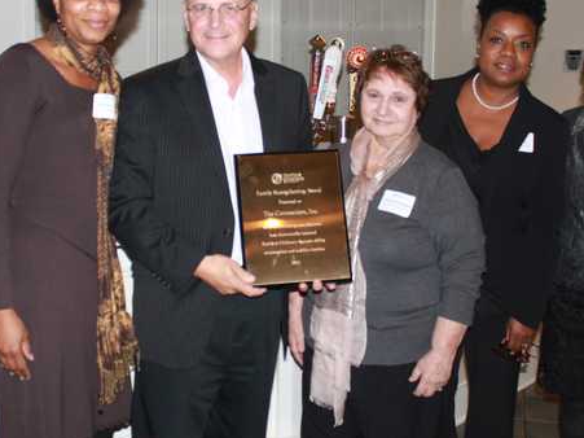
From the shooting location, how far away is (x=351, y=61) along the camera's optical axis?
363 cm

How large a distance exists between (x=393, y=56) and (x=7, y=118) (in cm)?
100

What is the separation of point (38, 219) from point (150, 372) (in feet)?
1.63

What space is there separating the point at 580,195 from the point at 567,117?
0.94 ft

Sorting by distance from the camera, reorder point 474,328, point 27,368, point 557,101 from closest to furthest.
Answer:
point 27,368 < point 474,328 < point 557,101

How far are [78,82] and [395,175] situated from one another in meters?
0.85

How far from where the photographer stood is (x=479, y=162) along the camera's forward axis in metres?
2.75

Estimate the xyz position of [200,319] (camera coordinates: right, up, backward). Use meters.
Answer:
(-0.23, -0.25, -2.22)

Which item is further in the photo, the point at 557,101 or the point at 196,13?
the point at 557,101

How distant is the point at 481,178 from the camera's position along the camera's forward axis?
2.74 meters

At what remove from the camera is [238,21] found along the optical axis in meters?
2.19

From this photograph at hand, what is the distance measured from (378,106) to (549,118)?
749 mm

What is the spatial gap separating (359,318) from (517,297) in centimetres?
70

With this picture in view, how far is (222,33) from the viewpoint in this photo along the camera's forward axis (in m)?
2.17

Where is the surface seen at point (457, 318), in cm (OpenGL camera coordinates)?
(43, -26, -231)

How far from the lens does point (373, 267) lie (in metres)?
2.30

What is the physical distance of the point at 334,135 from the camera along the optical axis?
3.76 meters

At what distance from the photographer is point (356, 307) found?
2.31 meters

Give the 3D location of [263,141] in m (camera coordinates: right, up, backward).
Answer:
(-0.07, 0.20, -2.30)

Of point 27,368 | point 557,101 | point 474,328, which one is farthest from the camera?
point 557,101

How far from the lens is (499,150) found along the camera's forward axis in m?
2.73

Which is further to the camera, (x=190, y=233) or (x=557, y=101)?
(x=557, y=101)

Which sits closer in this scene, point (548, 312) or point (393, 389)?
point (393, 389)
